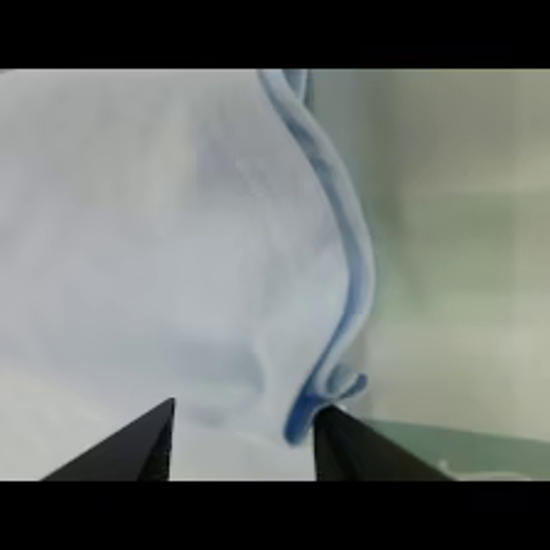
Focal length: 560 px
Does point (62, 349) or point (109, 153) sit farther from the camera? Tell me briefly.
That would be point (62, 349).
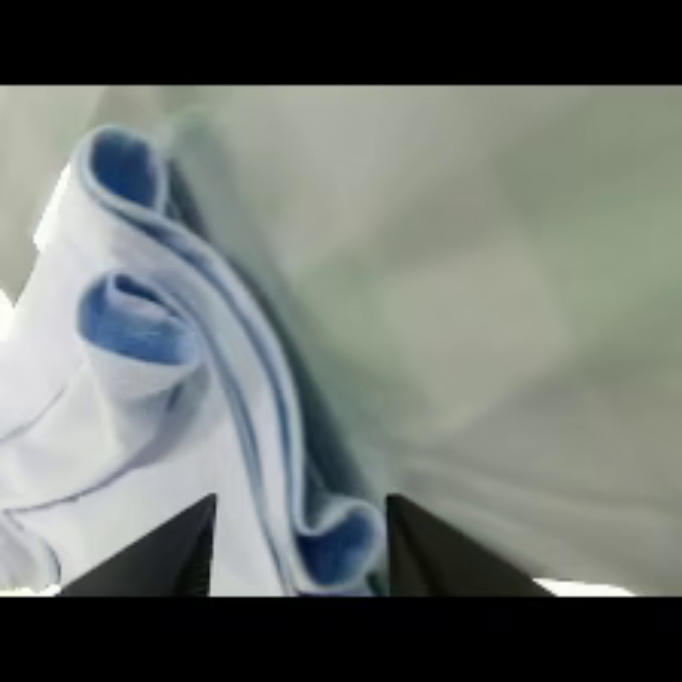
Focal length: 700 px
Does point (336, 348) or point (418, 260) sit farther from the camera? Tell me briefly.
That would be point (336, 348).
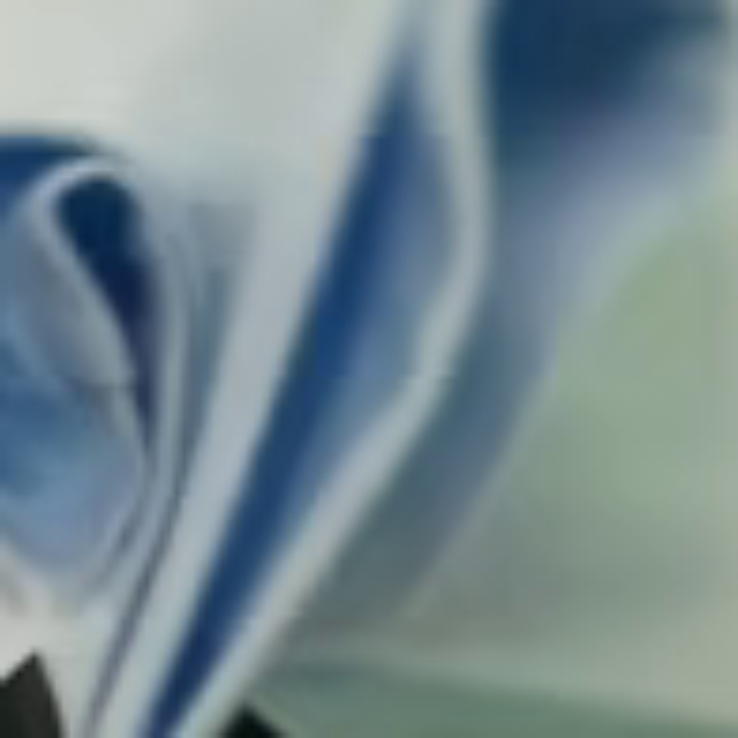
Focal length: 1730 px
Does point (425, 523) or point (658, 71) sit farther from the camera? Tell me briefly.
That would be point (425, 523).
